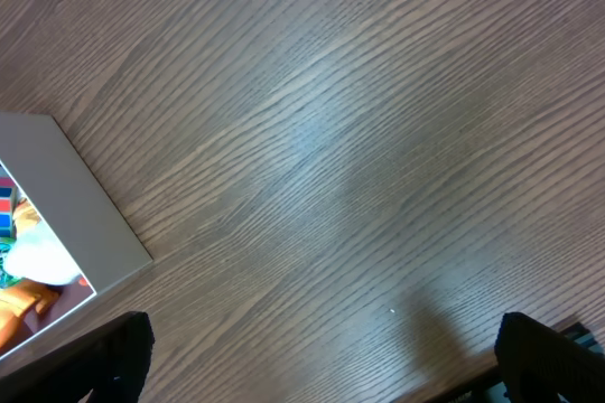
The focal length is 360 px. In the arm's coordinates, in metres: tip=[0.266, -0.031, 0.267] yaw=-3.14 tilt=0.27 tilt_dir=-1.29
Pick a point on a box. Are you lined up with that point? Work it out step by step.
Box: at (44, 171)
Going straight down, the gripper lands at: (340, 188)
Offset right in the picture: about -0.273 m
Offset up in the picture: about 0.017 m
Picture right, in the arm's axes = (cos(yaw), sin(yaw)) = (cos(-3.14), sin(-3.14)) = (-1.000, -0.002)
Picture up, in the arm's axes = (-sin(yaw), cos(yaw)) = (0.002, -1.000)
Move = offset right * picture right + offset up * picture up = -0.273 * (-1.000, -0.002) + 0.017 * (0.002, -1.000) = (0.273, -0.016) m
Goal = tip + move = (0.266, -0.031) + (0.273, -0.016) = (0.539, -0.047) m
Distance to move = sqrt(0.273^2 + (-0.016)^2) = 0.273 m
Lined up (within 0.02 m)? 0.273 >= 0.02, so no
